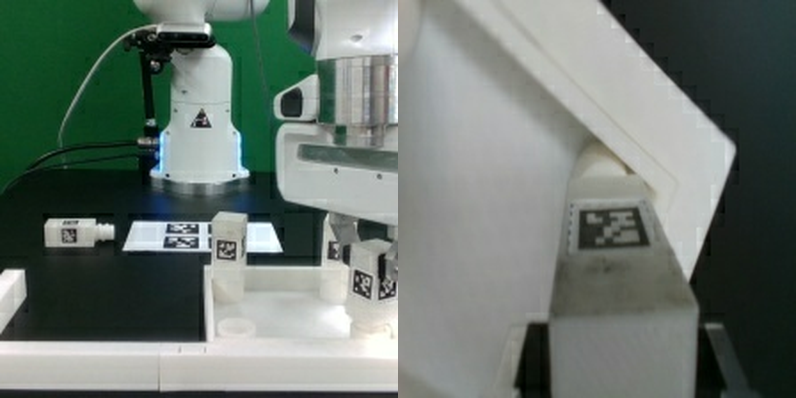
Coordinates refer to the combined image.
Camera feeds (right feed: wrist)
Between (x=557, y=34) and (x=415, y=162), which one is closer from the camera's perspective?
(x=557, y=34)

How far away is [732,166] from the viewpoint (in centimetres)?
16.4

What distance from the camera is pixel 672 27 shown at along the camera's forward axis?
0.15m

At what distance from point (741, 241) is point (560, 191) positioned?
112 mm

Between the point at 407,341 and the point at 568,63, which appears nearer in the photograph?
the point at 568,63

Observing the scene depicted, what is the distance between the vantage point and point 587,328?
0.06 metres

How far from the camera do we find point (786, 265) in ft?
0.59

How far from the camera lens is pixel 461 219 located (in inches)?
6.12

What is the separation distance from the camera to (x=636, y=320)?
2.47 inches

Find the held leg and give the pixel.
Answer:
(613, 267)

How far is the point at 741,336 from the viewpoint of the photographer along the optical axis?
0.606 feet

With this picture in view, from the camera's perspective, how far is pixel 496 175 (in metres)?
0.15

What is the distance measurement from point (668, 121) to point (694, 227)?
0.107 feet

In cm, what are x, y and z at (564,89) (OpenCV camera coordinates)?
(-1.6, -2.6, 12.2)

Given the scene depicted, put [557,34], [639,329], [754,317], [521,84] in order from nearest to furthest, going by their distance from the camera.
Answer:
[639,329] → [557,34] → [521,84] → [754,317]

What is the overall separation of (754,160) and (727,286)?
0.05m

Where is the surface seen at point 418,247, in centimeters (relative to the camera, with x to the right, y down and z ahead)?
(-10.1, 1.6, 15.6)
